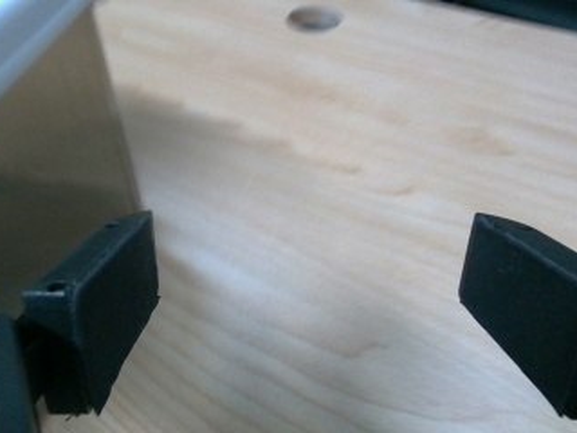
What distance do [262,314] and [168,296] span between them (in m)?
0.049

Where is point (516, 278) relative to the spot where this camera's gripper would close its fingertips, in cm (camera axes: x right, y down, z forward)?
(4.4, 0.7, -2.9)

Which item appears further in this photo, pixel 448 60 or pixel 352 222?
pixel 448 60

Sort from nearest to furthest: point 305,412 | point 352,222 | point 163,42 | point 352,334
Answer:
point 305,412, point 352,334, point 352,222, point 163,42

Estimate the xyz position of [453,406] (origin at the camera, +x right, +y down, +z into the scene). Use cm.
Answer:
(6.9, 7.9, 16.6)

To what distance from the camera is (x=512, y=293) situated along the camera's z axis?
0.085m

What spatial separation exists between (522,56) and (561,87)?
4.9 cm

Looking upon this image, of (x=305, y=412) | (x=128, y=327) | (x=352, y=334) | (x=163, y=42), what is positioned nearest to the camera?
(x=128, y=327)

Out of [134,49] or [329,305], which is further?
[134,49]

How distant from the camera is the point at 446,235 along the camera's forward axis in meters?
0.222

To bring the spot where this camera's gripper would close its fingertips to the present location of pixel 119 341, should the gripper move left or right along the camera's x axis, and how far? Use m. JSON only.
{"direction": "left", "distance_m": 0.038}

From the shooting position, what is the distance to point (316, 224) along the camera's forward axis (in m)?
0.226

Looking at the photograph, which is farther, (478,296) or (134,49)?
(134,49)

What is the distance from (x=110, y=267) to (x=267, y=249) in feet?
0.466

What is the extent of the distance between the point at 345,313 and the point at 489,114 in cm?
19.7

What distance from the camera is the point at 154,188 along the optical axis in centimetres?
24.2

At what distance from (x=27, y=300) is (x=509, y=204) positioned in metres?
0.247

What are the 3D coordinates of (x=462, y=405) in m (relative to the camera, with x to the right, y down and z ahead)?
(0.073, 0.079, 0.167)

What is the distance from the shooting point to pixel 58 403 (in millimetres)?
67

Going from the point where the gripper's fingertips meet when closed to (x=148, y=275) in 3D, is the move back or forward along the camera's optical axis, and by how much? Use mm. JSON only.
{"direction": "back", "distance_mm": 21}

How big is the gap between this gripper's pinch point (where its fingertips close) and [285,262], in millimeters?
99

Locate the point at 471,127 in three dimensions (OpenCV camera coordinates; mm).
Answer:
(129, -63, 283)

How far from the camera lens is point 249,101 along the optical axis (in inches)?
11.81

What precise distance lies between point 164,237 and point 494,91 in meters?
0.270

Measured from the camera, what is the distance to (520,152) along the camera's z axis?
0.871 feet

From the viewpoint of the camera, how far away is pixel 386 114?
291mm

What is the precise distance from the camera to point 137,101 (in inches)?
11.76
